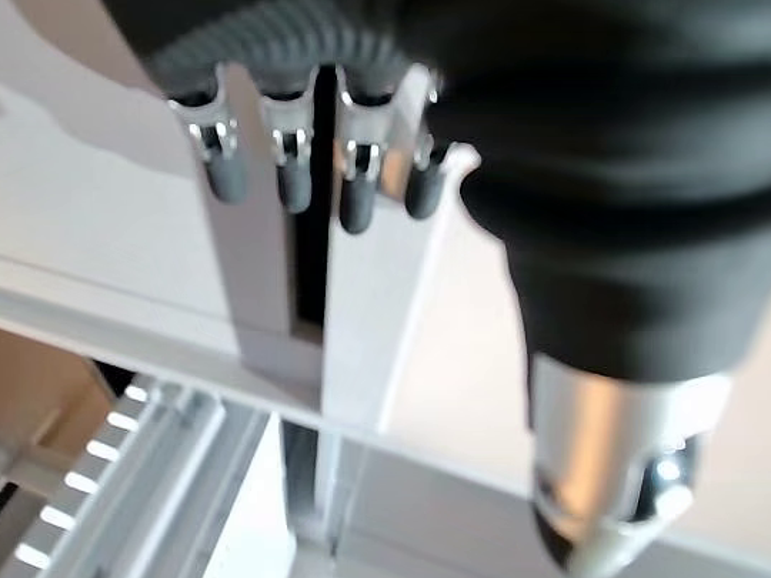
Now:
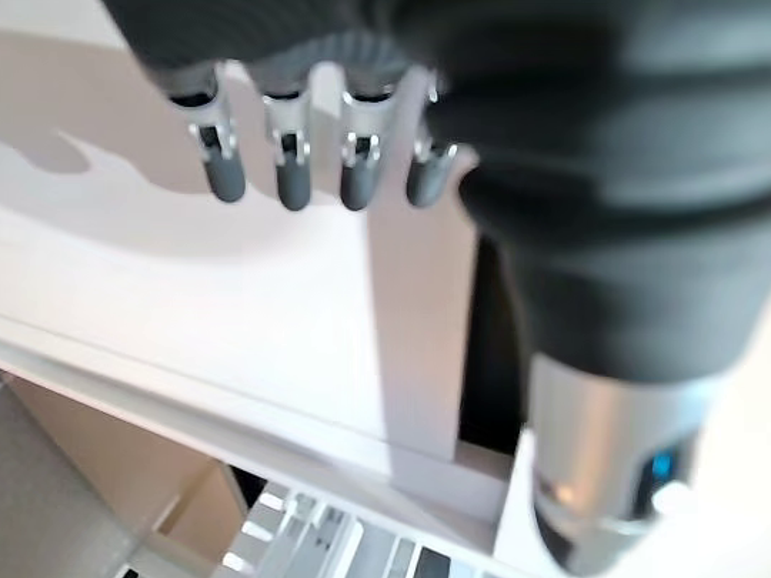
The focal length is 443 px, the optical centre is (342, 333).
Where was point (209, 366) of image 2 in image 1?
[43, 249]
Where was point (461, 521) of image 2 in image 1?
[295, 387]
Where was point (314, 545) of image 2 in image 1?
[179, 427]
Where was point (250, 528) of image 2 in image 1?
[115, 418]
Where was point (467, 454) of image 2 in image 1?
[299, 327]
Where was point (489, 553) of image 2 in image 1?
[318, 412]
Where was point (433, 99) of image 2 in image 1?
on the gripper
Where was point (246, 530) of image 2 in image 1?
[110, 419]
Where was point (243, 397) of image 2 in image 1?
[86, 283]
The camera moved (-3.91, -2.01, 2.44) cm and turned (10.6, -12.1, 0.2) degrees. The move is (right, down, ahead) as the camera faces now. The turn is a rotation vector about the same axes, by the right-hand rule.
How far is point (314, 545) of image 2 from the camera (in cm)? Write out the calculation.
Match in image 1: (179, 427)
Lens distortion: small
Without the rotation = (179, 427) rotated by (-10.6, 12.1, -0.2) degrees = (273, 510)
Disparity in x = 273 - 314 = -41 px
Pixels from centre = 273 - 342 = -69 px
Depth = (focal length * move right - pixels from centre * move ahead) / disparity = (443 * (-3.91) - (-69) * 2.44) / (-41) = (-1732.13 - (-168.36)) / (-41) = -1563.77 / (-41) = 38.1 cm
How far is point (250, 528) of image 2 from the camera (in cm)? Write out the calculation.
Match in image 1: (115, 418)
Lens distortion: small
Without the rotation = (115, 418) rotated by (-10.6, 12.1, -0.2) degrees = (215, 497)
Disparity in x = 215 - 250 = -35 px
Pixels from centre = 215 - 342 = -127 px
Depth = (focal length * move right - pixels from centre * move ahead) / disparity = (443 * (-3.91) - (-127) * 2.44) / (-35) = (-1732.13 - (-309.88)) / (-35) = -1422.25 / (-35) = 40.6 cm
